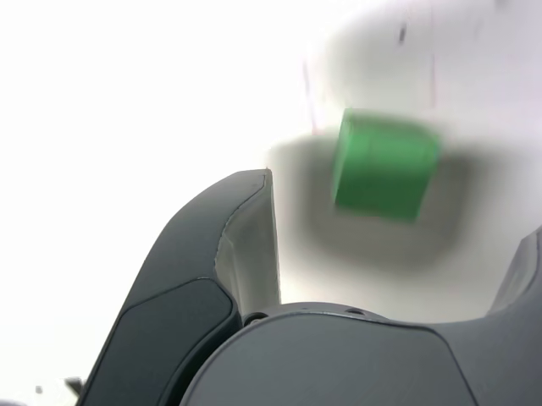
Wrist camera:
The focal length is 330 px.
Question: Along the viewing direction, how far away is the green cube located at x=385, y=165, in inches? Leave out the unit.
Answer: 5.9

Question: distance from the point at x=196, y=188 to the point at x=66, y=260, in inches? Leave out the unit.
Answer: 5.2

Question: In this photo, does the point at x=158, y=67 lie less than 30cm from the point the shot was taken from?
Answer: yes

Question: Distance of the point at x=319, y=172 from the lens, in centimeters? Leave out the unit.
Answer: 19.3

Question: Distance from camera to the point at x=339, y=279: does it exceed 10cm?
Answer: yes

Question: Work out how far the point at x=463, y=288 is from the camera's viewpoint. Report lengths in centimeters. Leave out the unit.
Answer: 21.9

